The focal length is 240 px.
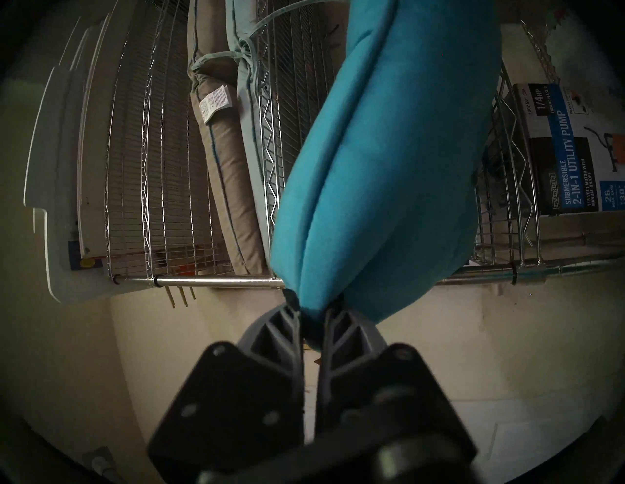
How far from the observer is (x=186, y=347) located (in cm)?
125.2

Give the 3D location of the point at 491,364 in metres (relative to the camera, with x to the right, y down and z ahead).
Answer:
(0.593, 0.410, 0.678)

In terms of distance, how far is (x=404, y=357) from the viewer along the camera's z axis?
0.070 meters

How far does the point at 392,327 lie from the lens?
810 millimetres

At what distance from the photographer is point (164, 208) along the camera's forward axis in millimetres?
639

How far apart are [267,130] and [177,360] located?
1.460 m

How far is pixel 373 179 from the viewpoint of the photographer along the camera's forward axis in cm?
9.7

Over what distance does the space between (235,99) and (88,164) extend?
1.755ft

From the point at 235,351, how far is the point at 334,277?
0.050 m

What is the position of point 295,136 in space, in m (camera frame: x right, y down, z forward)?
(-0.035, -0.231, 0.522)

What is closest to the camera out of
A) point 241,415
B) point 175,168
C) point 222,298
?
point 241,415

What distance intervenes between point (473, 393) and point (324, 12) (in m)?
1.600

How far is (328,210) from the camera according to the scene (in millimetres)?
101

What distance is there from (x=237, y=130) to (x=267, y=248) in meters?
0.262

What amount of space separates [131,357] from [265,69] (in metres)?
2.073

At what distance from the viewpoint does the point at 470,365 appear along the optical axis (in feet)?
2.317

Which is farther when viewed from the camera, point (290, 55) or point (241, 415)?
point (290, 55)

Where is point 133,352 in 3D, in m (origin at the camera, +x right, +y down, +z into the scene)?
(-1.297, 0.825, 1.522)

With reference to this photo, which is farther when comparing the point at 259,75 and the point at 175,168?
the point at 175,168

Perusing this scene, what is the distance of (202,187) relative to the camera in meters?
0.764

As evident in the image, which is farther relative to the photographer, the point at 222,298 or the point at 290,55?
the point at 222,298

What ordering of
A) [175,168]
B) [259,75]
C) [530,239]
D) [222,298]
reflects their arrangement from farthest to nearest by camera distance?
[222,298] > [175,168] > [259,75] > [530,239]

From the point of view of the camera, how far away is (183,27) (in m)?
0.666
